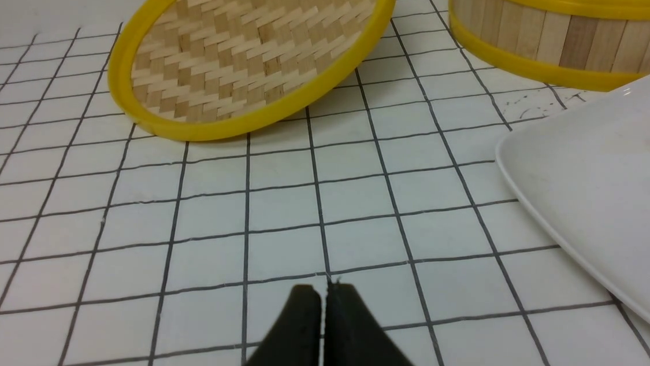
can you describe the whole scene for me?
a white surface with a grid of dark lines fills most of the view, with the dark gripper tips poking in at the bottom. a woven, tan piece with a yellow rim sits at the top left, and another yellow-rimmed item with woven sides is at the top right. part of a smooth white dish shows at the right edge.
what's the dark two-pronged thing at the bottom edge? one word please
gripper
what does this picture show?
it shows two yellow-rimmed woven items and a white dish on a white surface with dark grid lines, with a dark gripper at the bottom.
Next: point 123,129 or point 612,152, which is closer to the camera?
point 612,152
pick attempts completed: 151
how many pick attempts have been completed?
151 pick attempts have been completed.
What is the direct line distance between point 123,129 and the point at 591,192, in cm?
34.4
